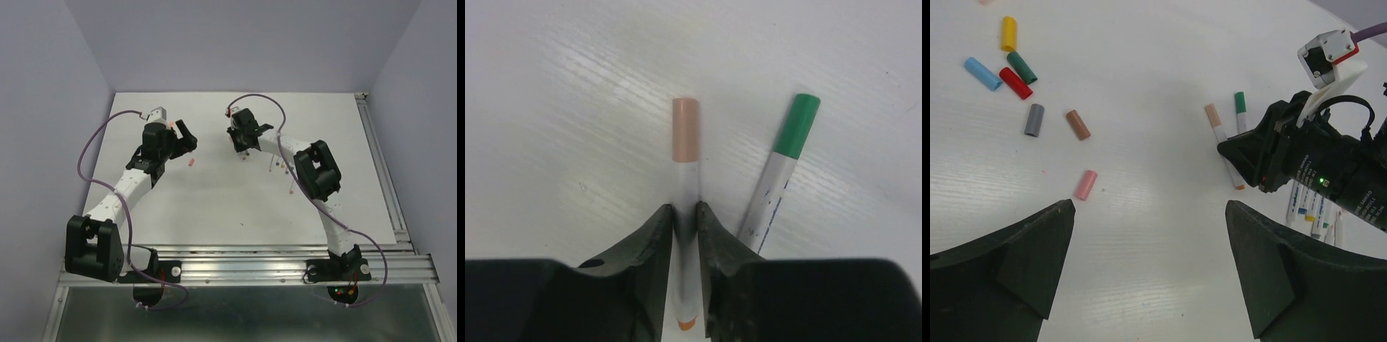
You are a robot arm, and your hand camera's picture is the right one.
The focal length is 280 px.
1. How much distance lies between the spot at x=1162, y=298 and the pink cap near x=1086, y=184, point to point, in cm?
Roughly 15.5 centimeters in a straight line.
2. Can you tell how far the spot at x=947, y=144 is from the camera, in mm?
Maybe 237 millimeters.
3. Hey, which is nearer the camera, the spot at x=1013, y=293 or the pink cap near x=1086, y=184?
The spot at x=1013, y=293, I think.
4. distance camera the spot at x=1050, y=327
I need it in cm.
Around 26.0 centimeters.
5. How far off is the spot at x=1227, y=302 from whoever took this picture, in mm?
I'd estimate 355 millimeters.
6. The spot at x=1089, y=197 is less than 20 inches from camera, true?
yep
